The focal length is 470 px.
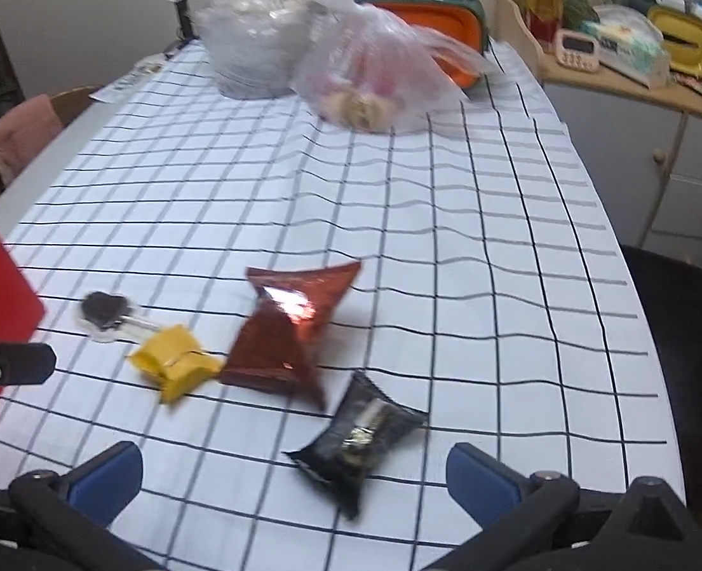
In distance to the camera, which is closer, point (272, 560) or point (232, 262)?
point (272, 560)

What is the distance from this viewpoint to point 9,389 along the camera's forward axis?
12.49 inches

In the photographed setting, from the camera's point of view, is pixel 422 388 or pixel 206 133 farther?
pixel 206 133

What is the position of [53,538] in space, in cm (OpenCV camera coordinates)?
(-4.8, 4.0, 5.7)

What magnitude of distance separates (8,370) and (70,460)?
0.520 ft

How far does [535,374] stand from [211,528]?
0.781 feet

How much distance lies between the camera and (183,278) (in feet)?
1.308

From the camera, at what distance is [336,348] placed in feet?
1.105

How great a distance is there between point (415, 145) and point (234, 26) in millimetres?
325

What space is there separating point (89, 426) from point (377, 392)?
210 millimetres

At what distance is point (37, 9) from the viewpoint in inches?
34.48

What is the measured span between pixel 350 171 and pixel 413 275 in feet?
0.555

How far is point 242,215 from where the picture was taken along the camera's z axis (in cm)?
45.8

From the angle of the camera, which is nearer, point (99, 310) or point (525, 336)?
point (525, 336)

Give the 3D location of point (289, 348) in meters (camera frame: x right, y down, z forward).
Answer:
(-0.038, 0.039, 0.286)

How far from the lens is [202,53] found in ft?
2.621

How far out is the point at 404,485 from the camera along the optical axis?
264 millimetres

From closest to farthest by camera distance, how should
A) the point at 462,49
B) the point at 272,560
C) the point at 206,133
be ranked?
the point at 272,560
the point at 462,49
the point at 206,133

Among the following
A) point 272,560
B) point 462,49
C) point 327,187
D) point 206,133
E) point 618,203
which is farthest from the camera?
point 618,203

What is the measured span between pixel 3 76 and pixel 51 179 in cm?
284.5

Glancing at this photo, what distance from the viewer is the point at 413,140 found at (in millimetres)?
546

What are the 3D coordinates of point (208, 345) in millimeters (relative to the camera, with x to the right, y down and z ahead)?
(-108, 45, 345)

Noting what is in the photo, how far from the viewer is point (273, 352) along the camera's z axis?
0.950 feet
